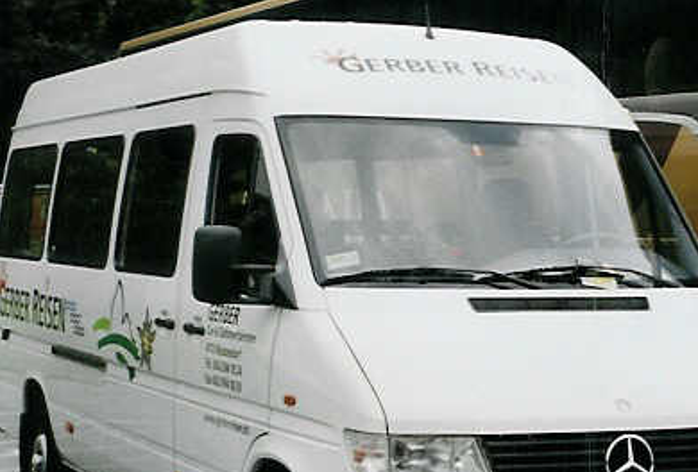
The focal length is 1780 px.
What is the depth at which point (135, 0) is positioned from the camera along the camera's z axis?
2569 inches

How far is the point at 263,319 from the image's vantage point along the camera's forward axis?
6.94m

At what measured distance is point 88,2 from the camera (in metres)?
64.1

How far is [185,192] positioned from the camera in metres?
7.98

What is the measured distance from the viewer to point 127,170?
891 centimetres

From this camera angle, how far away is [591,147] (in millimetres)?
7607

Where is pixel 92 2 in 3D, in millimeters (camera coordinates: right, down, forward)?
(-9067, -8287, 64435)

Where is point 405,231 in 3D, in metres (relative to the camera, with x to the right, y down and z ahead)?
(0.22, -0.02, 6.97)

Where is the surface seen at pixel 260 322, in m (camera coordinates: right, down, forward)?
(-0.34, 0.34, 6.97)

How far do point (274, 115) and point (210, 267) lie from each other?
813 millimetres

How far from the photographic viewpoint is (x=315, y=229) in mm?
6908

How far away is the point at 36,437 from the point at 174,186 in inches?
111

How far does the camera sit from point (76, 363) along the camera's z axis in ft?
31.1

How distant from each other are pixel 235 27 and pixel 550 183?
1.56 metres

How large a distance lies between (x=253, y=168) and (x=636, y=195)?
64.0 inches

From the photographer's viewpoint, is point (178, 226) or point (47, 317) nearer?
point (178, 226)

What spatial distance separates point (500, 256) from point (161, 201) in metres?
2.00

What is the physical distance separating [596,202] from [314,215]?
1.24 meters

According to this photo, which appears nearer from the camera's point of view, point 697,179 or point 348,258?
point 348,258

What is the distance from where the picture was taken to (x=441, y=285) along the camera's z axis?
22.2 feet
